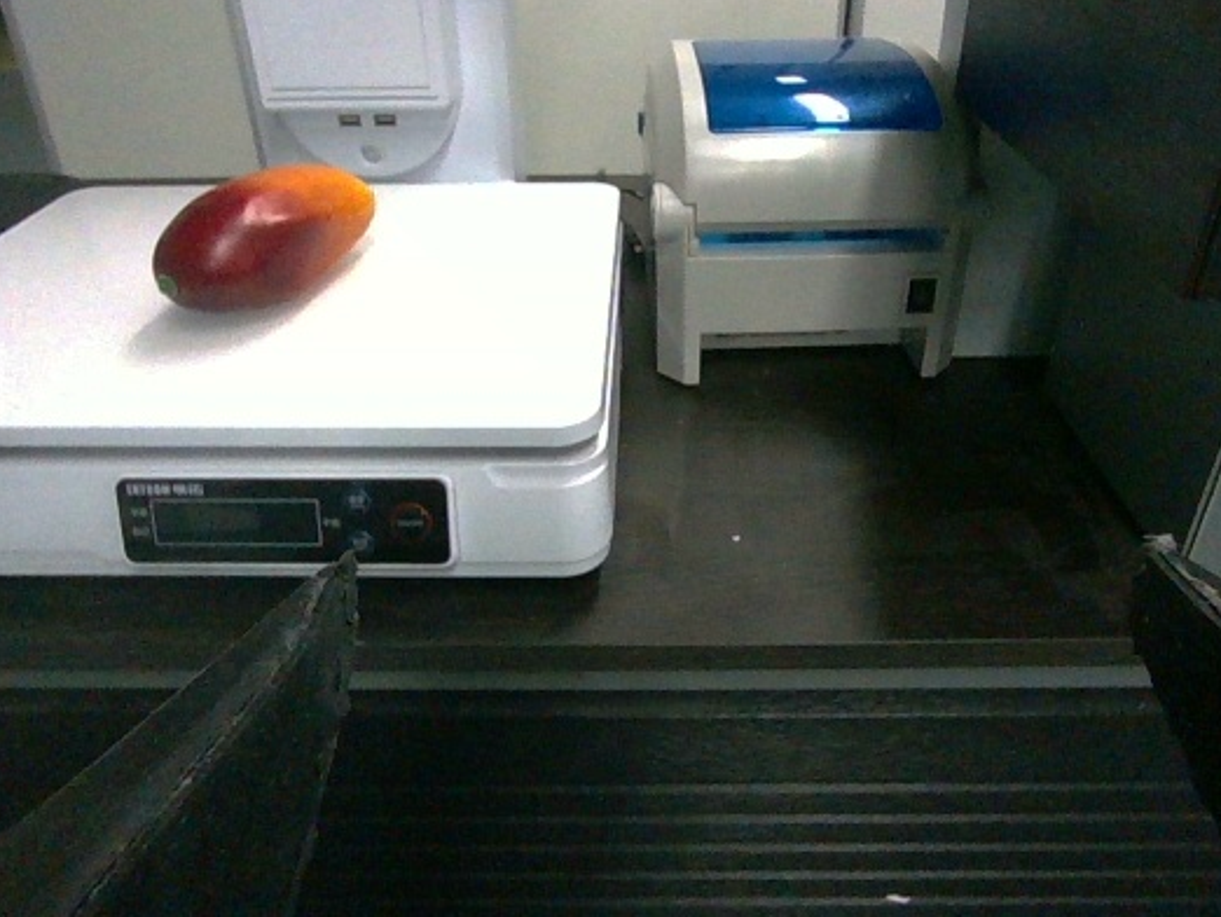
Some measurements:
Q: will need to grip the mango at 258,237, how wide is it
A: 6.3 cm.
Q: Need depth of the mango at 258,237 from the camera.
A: 41.7 cm.
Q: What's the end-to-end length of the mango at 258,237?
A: 10.9 cm.
